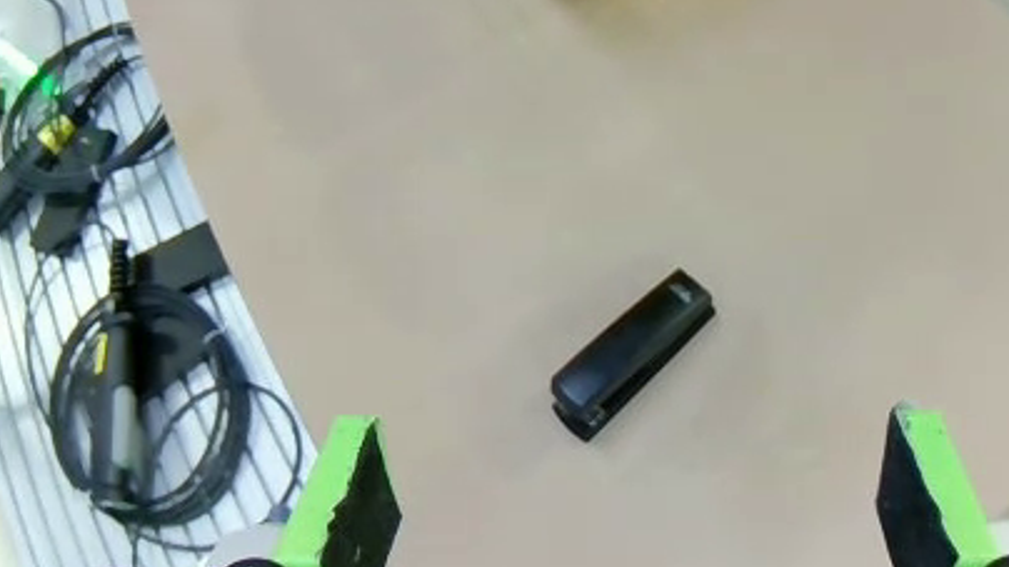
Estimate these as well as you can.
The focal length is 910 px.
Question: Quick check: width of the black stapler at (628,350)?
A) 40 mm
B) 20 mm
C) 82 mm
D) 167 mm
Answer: A

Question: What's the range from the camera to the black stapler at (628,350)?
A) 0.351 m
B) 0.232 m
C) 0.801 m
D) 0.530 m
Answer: D

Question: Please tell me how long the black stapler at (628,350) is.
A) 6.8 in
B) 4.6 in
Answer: B

